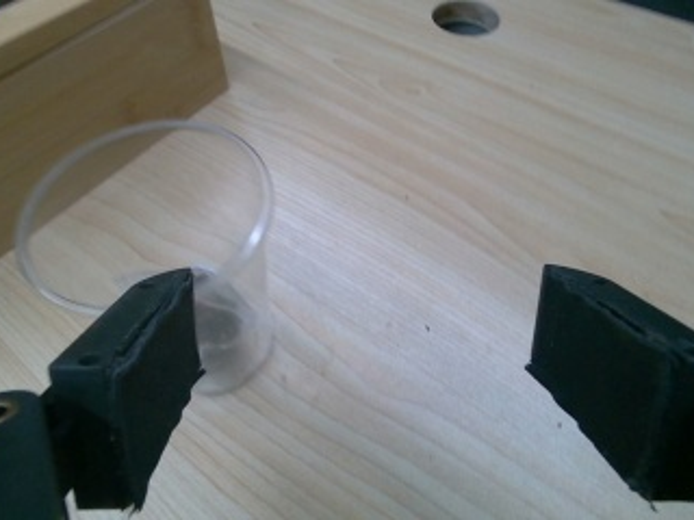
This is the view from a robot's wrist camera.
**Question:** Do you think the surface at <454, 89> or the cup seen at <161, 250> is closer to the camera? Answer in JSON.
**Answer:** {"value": "cup seen at <161, 250>"}

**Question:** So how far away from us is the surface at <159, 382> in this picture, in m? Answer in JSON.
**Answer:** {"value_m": 0.075}

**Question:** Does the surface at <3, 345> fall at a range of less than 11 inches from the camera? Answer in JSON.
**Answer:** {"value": true}

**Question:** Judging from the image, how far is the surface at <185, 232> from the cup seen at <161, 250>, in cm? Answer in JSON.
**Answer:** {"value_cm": 1.5}

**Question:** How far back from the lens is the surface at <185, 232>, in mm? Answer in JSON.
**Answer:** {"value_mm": 238}

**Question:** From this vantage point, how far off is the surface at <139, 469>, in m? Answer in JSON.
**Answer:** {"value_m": 0.068}

